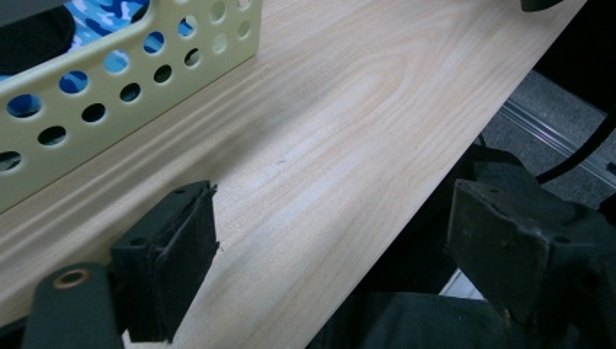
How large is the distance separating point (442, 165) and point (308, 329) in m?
0.101

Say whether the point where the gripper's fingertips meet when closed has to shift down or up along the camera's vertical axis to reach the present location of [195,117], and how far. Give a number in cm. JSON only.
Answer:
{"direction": "up", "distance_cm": 3.4}

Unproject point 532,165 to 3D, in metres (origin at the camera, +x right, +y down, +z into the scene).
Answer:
(0.811, -0.035, 1.131)

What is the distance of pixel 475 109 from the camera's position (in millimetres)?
181

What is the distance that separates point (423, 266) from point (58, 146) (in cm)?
21.1

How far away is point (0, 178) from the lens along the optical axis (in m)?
0.101

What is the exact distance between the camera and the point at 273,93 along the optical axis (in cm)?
16.2

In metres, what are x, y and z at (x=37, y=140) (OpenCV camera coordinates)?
(-0.088, -0.011, 0.101)

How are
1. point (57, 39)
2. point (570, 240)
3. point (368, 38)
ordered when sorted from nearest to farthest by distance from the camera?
point (570, 240)
point (57, 39)
point (368, 38)

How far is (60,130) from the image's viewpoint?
110mm

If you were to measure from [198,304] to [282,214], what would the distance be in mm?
45

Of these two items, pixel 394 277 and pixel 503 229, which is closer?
pixel 503 229

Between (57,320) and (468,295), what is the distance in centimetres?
22.7

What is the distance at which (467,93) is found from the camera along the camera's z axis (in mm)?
186

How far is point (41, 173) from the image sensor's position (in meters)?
0.112

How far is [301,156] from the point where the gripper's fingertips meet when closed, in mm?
39

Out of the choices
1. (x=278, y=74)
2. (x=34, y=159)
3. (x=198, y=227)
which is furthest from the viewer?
(x=278, y=74)

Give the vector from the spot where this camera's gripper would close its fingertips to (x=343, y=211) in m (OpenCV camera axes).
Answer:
(0.006, 0.008, 0.022)

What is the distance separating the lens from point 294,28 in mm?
190

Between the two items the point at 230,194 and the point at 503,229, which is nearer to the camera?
the point at 503,229

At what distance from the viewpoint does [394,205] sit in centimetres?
14.2

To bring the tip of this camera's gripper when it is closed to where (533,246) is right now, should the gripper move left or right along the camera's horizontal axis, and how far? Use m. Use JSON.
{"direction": "right", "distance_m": 0.037}

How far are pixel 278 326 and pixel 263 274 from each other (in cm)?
1.9

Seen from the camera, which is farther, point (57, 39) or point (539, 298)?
point (57, 39)

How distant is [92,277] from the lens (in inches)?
2.39

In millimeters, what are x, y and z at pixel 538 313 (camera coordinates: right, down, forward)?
(47, 28, 64)

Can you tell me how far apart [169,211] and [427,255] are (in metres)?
0.190
